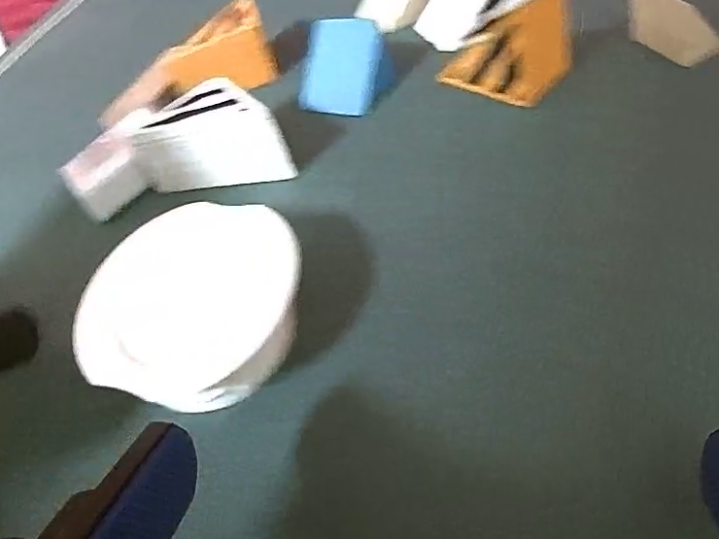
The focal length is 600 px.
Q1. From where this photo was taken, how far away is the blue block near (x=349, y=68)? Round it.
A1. I'd say 22 cm.

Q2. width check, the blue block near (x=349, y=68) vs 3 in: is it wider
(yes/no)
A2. No

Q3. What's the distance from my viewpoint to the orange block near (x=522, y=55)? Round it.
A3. About 19 cm.

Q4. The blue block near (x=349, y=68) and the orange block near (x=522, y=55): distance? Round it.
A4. 7 cm or so.

